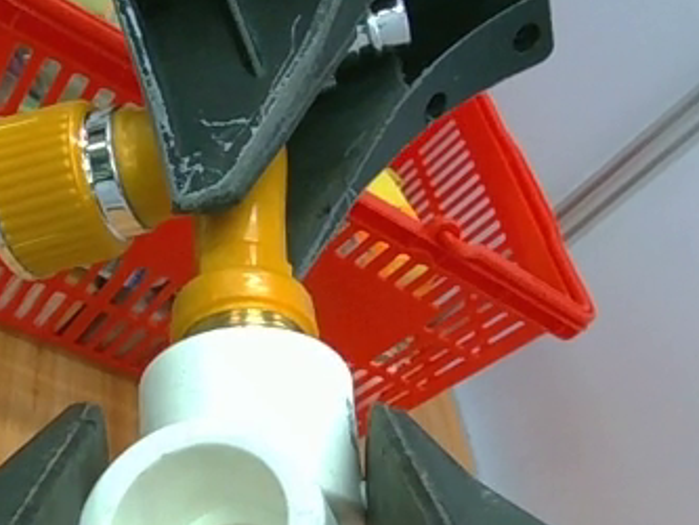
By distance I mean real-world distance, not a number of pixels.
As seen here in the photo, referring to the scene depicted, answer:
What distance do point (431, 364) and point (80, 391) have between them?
246 millimetres

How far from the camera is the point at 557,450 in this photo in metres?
0.858

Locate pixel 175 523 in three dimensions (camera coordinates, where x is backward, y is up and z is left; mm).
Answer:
(-125, -38, 25)

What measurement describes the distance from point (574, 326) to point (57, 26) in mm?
373

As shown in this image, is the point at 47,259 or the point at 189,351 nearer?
the point at 189,351

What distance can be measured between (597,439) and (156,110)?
72.3cm

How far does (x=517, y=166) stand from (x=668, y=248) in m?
0.212

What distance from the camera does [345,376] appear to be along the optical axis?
0.492ft

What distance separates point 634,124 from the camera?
3.004 ft

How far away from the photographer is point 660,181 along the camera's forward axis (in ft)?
2.988

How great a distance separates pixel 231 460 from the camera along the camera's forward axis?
0.402ft

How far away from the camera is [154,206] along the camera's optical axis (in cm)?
19.5

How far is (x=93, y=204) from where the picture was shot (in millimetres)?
191

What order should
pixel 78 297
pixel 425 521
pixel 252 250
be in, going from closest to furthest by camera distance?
pixel 425 521
pixel 252 250
pixel 78 297

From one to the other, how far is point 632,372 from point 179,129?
2.381ft

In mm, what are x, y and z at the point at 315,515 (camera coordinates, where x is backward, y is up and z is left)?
(-116, -33, 5)

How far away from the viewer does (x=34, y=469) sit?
0.358 ft

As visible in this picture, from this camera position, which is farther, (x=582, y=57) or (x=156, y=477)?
(x=582, y=57)

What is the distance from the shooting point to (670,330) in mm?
825

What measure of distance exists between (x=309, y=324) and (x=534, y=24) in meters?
0.120

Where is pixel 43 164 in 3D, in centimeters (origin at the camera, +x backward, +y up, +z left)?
(-18.9, 2.1, 6.6)

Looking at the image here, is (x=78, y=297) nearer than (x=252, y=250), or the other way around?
(x=252, y=250)

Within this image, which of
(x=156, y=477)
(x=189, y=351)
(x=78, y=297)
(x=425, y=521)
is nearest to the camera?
(x=425, y=521)
